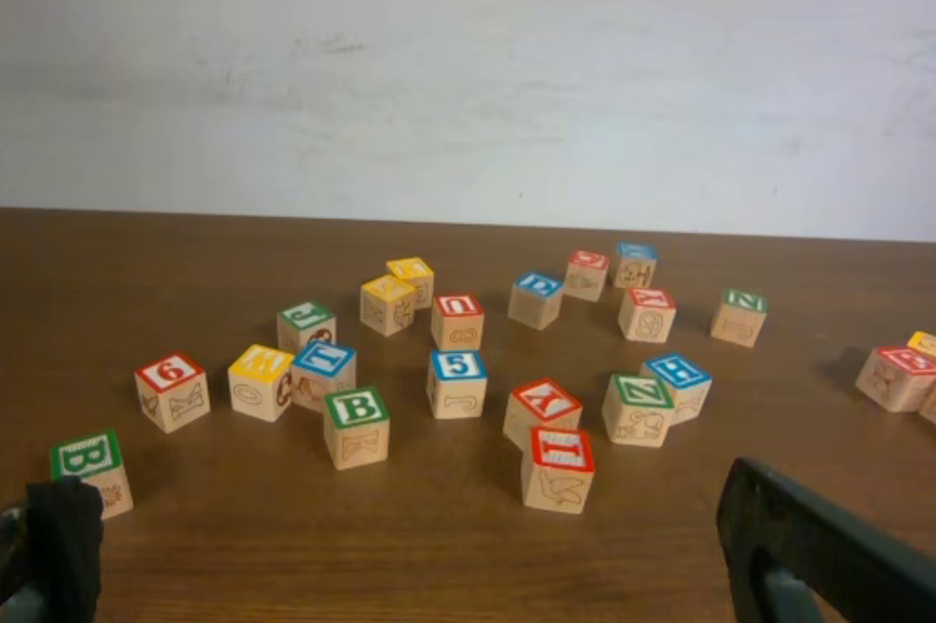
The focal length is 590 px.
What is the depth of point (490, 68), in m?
0.557
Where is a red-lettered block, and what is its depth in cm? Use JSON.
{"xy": [898, 376], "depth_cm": 38.3}
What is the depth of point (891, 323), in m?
0.494
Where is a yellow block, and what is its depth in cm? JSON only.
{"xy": [264, 361], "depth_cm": 36.2}
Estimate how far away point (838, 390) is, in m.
0.411
